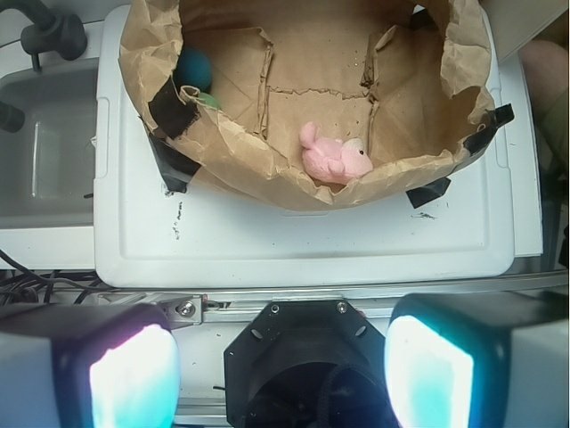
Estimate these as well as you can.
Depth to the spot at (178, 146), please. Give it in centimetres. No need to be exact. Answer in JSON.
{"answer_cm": 18}
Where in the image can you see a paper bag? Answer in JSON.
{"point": [223, 152]}
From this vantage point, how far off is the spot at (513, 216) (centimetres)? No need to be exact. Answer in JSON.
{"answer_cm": 28}
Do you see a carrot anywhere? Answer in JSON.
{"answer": false}
